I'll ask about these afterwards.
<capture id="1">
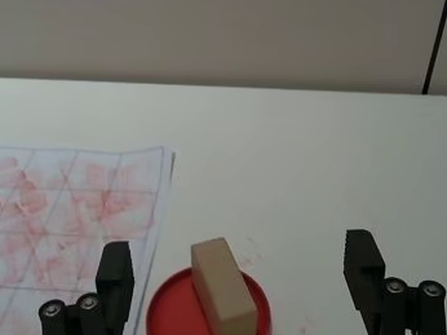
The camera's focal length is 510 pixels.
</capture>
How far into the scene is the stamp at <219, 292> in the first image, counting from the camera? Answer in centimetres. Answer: about 25.0 centimetres
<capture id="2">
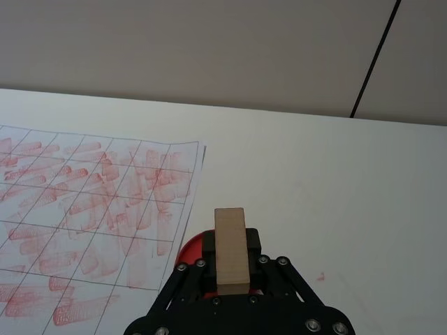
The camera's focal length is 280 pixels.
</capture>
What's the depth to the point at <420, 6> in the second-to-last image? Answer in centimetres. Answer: about 40.4 centimetres
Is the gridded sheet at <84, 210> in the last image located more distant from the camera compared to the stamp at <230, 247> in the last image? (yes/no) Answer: yes
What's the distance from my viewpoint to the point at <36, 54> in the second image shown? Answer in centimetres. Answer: about 33.7 centimetres
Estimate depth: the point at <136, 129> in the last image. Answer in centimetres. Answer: about 31.2 centimetres
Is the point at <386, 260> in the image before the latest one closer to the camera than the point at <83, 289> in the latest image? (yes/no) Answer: no
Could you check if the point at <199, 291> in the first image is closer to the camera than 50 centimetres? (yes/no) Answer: yes
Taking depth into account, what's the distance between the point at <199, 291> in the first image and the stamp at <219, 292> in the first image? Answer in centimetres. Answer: about 2.9 centimetres
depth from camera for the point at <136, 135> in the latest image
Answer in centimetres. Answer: about 30.5 centimetres
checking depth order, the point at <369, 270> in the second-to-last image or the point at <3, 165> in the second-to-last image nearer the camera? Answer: the point at <369, 270> in the second-to-last image
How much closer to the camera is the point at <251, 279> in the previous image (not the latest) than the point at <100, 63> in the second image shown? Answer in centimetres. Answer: 4.8 centimetres
